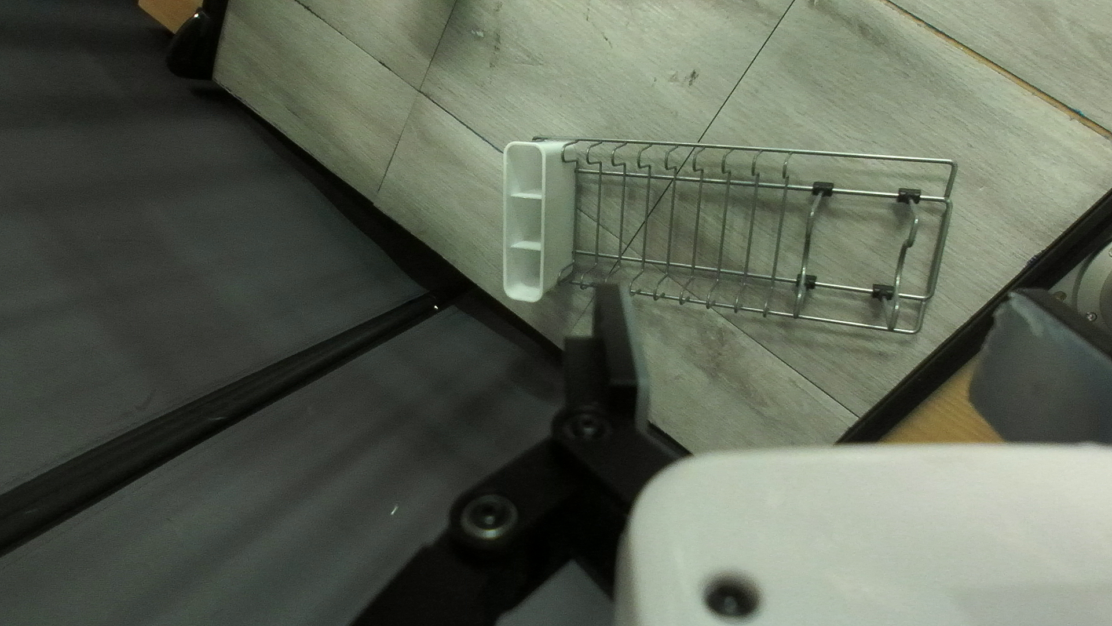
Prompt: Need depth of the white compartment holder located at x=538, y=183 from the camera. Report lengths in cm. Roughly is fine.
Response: 62 centimeters

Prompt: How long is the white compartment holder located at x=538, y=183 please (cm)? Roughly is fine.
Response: 16 centimeters

